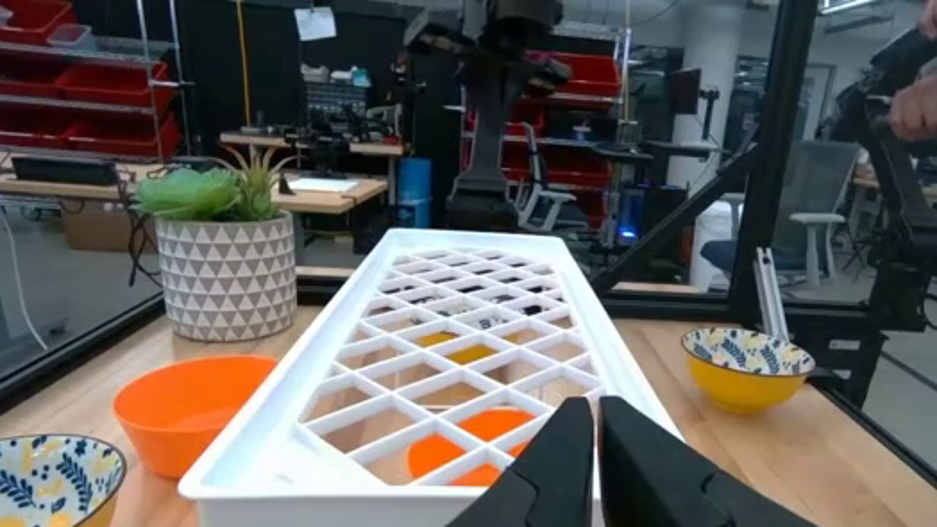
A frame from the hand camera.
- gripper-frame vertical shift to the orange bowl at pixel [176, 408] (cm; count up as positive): -14.8
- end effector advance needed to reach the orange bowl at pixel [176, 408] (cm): 28.6
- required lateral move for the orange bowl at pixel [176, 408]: left
